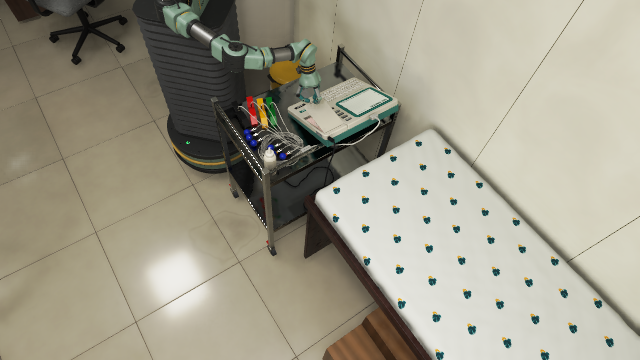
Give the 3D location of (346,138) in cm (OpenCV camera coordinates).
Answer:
(12.2, -19.1, 192.8)

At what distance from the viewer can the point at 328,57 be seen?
2.551 m

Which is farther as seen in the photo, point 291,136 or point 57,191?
point 57,191

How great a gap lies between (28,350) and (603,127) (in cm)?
265.0

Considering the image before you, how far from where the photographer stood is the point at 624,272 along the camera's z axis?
148.5 cm

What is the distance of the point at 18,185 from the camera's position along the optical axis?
254.1cm

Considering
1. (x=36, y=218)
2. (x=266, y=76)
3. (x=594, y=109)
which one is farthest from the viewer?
(x=266, y=76)

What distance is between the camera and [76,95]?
9.637 feet

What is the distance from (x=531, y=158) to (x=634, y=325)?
720mm

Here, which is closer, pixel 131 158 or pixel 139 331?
pixel 139 331

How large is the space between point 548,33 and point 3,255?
2801 millimetres

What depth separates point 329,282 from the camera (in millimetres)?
2351

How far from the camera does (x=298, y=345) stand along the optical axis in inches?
85.26

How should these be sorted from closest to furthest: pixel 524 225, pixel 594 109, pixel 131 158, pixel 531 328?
pixel 594 109, pixel 531 328, pixel 524 225, pixel 131 158

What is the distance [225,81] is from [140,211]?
3.275ft

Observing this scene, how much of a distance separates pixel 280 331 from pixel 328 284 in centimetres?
36.2

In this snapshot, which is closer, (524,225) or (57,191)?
(524,225)

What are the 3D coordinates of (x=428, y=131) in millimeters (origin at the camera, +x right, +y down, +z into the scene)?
(511, -228, 1971)

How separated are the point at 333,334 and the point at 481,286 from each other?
919mm

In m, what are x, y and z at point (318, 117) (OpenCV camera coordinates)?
(-0.006, -0.266, 1.785)

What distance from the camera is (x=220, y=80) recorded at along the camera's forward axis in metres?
2.068

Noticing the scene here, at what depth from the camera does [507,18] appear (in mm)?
1413

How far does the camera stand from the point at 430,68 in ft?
6.039
